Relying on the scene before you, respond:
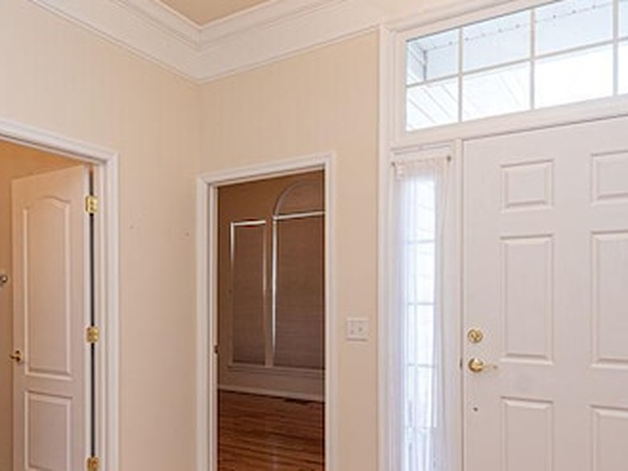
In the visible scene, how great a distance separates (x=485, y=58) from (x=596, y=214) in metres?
1.01

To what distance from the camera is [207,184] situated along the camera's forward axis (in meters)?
3.89

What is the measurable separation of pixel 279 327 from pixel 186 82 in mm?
4007

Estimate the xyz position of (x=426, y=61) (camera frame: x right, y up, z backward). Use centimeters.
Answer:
(59, 96, -335)

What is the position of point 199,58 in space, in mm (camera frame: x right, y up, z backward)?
(-857, 1267, -3984)

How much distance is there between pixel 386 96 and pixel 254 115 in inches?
35.5

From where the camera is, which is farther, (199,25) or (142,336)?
(199,25)

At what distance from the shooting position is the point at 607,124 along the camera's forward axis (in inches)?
113

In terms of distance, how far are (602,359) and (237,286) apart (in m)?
5.28

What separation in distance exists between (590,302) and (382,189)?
118 centimetres

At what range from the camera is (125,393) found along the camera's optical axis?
3.10m

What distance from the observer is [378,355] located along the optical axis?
3.19 metres

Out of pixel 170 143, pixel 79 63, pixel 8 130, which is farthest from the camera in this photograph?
pixel 170 143

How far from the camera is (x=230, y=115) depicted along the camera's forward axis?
151 inches

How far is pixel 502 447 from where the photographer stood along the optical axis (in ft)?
9.46

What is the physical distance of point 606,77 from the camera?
293cm

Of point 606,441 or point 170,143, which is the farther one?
point 170,143

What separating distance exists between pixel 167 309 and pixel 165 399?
0.61m

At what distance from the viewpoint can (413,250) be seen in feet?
10.5

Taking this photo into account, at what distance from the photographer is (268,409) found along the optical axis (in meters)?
6.41

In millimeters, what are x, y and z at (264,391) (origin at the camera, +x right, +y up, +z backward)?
(-697, -2140, -7123)

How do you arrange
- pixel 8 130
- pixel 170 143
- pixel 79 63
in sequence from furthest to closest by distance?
pixel 170 143, pixel 79 63, pixel 8 130
